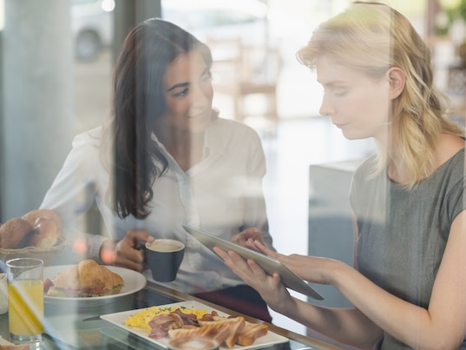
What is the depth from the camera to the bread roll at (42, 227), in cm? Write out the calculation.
Edge pixels: (22, 218), (60, 218)
Physical size parallel to the image plane ~ 8.3 cm
Size in pixels = 60 - 22 = 38 px
Focal length ~ 790 px
Distance = focal length * physical size / size in pixels = 790 * 8.3 / 38 = 172.6 cm
